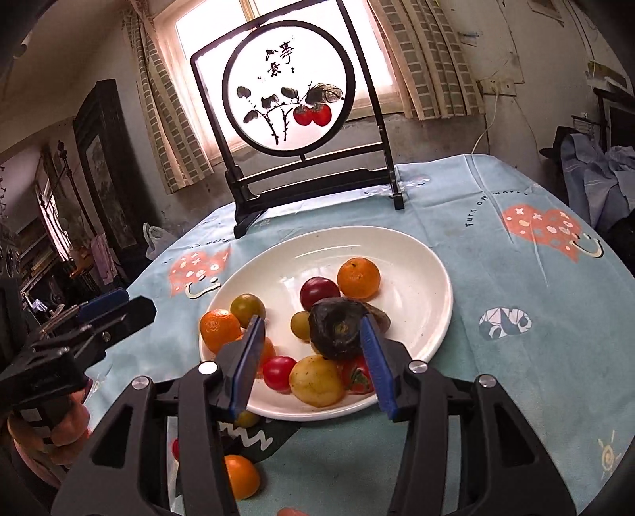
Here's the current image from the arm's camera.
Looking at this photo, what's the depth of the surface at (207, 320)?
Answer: about 20.8 centimeters
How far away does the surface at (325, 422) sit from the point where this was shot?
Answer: about 15.3 centimeters
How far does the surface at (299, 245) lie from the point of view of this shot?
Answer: about 34.1 centimeters
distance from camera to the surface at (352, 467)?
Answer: about 11.7 centimeters
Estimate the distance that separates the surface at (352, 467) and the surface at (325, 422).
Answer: about 4.3 centimeters
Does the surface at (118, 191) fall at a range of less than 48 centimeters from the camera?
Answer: no
